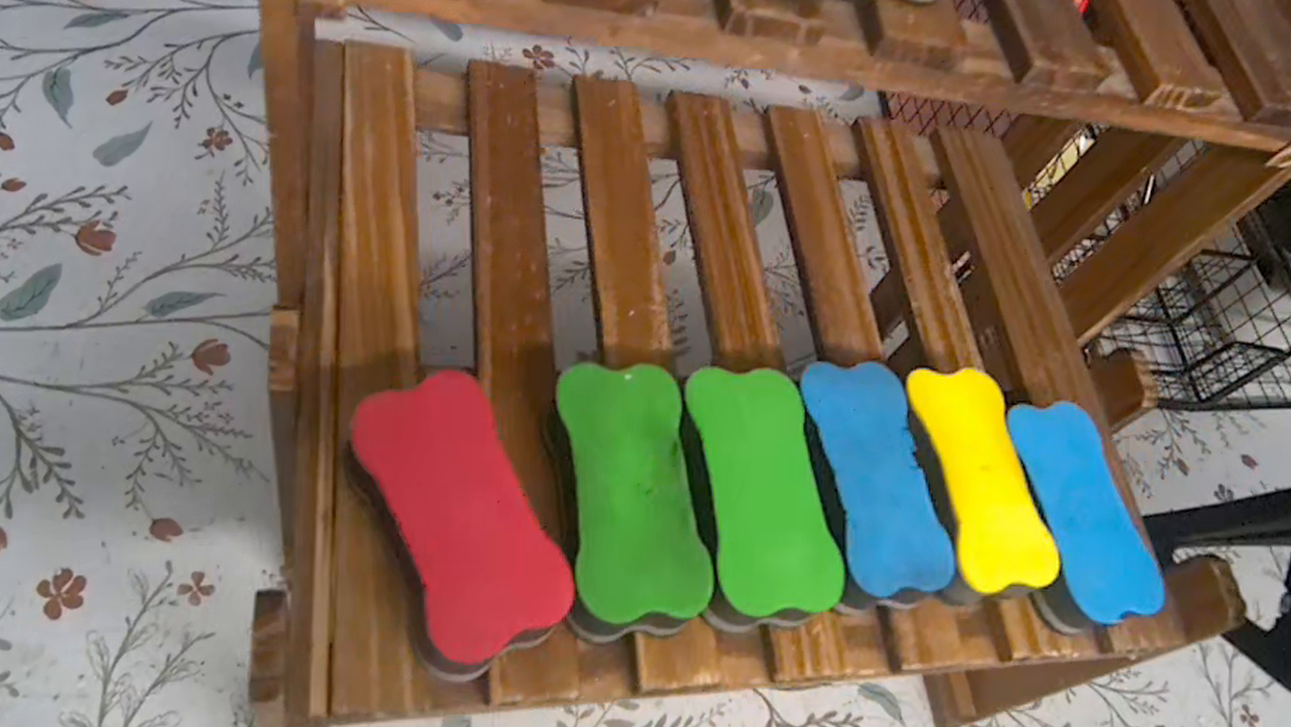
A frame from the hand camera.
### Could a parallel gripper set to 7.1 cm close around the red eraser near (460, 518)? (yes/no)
Yes

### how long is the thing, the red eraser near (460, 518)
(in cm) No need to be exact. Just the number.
7

